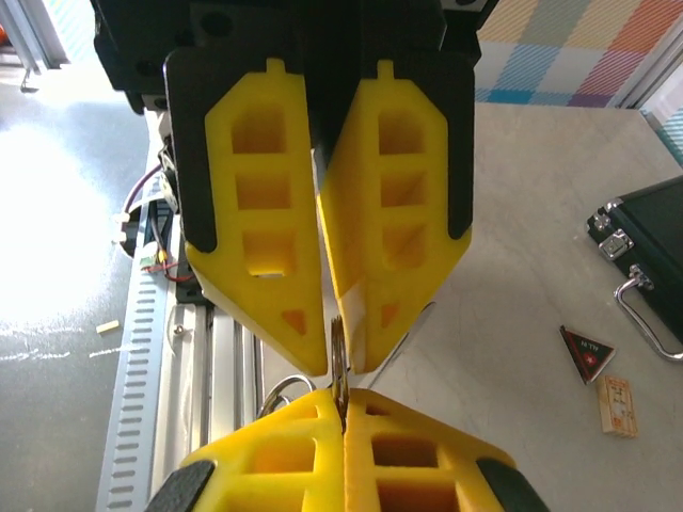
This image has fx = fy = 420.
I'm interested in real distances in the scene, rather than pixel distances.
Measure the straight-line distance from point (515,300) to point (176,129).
50.2 cm
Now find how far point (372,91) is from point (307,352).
5.5 cm
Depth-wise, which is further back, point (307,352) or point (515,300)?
point (515,300)
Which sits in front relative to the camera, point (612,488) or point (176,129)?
point (176,129)
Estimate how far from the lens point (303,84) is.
8.2 cm
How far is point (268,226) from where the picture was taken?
8.2 cm
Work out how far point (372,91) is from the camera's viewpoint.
8.5 cm
